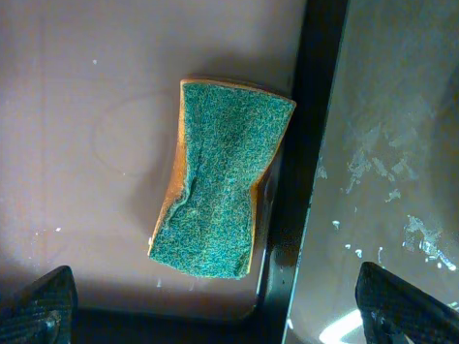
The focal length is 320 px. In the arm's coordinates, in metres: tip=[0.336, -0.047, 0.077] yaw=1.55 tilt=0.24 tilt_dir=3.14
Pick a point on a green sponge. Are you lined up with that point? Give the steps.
Green sponge: at (219, 179)
Where the gripper would land: (218, 216)
Offset right in the picture ≈ 0.001 m
Offset up in the picture ≈ 0.018 m
Picture right, in the arm's axes = (cos(yaw), sin(yaw)) = (cos(1.55), sin(1.55)) = (0.021, 1.000)
Picture up, in the arm's axes = (-sin(yaw), cos(yaw)) = (-1.000, 0.021)
Move = offset right × picture right + offset up × picture up = 0.001 × (0.021, 1.000) + 0.018 × (-1.000, 0.021) = (-0.018, 0.001) m
New position = tip + move = (0.336, -0.047) + (-0.018, 0.001) = (0.318, -0.046) m
Distance to move = √((-0.018)² + 0.001²) = 0.018 m
Lined up (within 0.02 m)? 0.018 < 0.02, so yes
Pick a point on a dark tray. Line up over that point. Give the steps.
Dark tray: at (307, 140)
Where the gripper would land: (218, 216)
Offset right in the picture ≈ 0.043 m
Offset up in the picture ≈ 0.035 m
Picture right, in the arm's axes = (cos(yaw), sin(yaw)) = (cos(1.55), sin(1.55)) = (0.021, 1.000)
Picture up, in the arm's axes = (-sin(yaw), cos(yaw)) = (-1.000, 0.021)
Move = offset right × picture right + offset up × picture up = 0.043 × (0.021, 1.000) + 0.035 × (-1.000, 0.021) = (-0.034, 0.044) m
New position = tip + move = (0.336, -0.047) + (-0.034, 0.044) = (0.302, -0.003) m
Distance to move = √((-0.034)² + 0.044²) = 0.056 m
Lined up already (within 0.02 m)? 0.056 ≥ 0.02, so no
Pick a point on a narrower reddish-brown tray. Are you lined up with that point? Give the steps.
Narrower reddish-brown tray: at (53, 140)
Where the gripper would land: (218, 216)
Offset right in the picture ≈ -0.090 m
Offset up in the picture ≈ 0.032 m
Picture right, in the arm's axes = (cos(yaw), sin(yaw)) = (cos(1.55), sin(1.55)) = (0.021, 1.000)
Picture up, in the arm's axes = (-sin(yaw), cos(yaw)) = (-1.000, 0.021)
Move = offset right × picture right + offset up × picture up = -0.090 × (0.021, 1.000) + 0.032 × (-1.000, 0.021) = (-0.034, -0.089) m
New position = tip + move = (0.336, -0.047) + (-0.034, -0.089) = (0.302, -0.136) m
Distance to move = √((-0.034)² + (-0.089)²) = 0.095 m
Lined up (within 0.02 m)? 0.095 ≥ 0.02, so no
